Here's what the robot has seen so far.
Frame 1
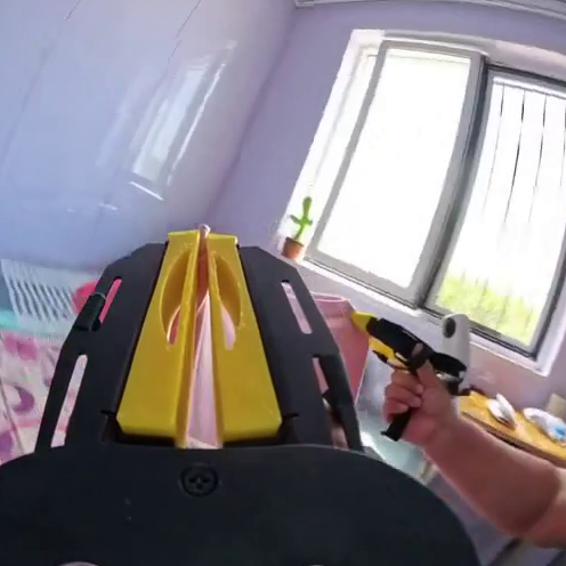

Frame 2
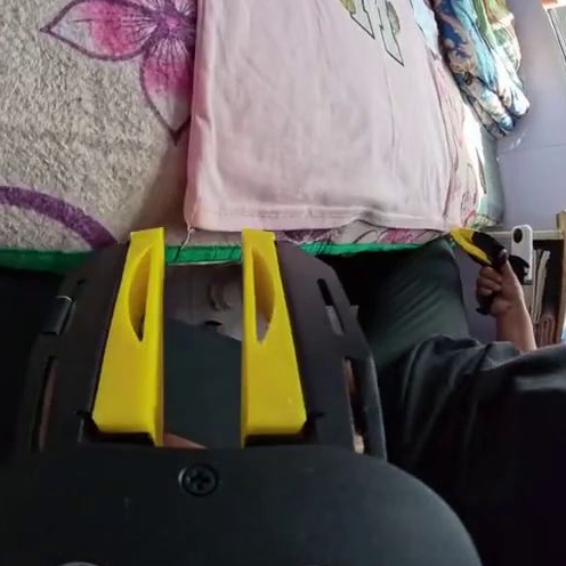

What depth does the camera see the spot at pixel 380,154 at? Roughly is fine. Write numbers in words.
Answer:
forty-one centimetres
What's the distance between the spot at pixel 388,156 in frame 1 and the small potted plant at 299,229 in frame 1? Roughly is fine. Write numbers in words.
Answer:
seventy-four centimetres
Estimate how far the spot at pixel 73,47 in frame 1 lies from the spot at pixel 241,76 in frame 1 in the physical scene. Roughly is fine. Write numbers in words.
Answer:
one hundred twenty-four centimetres
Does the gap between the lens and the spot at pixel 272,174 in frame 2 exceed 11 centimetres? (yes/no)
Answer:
yes
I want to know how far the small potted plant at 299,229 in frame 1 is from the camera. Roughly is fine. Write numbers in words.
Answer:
two hundred eleven centimetres
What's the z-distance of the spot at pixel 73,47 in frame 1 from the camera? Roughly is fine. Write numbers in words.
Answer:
one hundred three centimetres
